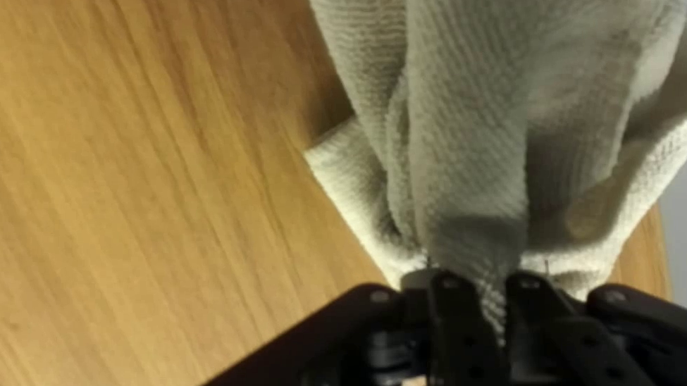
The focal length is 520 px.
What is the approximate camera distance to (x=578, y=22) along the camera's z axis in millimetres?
129

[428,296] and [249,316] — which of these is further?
[249,316]

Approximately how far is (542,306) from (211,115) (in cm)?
11.4

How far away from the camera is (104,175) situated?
0.569 feet

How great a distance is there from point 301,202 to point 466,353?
98 mm

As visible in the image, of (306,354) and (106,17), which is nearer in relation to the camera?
(306,354)

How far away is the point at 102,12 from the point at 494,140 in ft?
0.39

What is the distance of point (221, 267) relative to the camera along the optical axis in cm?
18.8

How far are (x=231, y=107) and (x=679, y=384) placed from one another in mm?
140

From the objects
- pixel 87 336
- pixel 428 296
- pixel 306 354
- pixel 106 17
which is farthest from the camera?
pixel 87 336

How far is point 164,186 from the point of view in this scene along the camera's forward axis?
17.6 cm

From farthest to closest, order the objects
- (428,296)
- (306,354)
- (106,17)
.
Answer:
(106,17) → (428,296) → (306,354)

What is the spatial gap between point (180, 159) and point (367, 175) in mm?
62

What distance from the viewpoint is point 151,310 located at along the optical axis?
192 millimetres

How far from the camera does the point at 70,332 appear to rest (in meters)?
0.19

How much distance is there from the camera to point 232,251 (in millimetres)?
186

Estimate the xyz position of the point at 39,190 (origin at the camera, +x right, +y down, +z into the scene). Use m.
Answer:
(-0.100, -0.001, 0.174)

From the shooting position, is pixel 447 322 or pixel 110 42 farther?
pixel 110 42

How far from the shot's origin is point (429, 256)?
0.480 feet

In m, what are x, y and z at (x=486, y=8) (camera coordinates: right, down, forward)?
(0.035, -0.045, 0.124)

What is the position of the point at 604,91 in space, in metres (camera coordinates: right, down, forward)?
(0.070, -0.027, 0.137)

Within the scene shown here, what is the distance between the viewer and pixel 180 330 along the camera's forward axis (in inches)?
7.72

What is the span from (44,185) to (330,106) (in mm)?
98
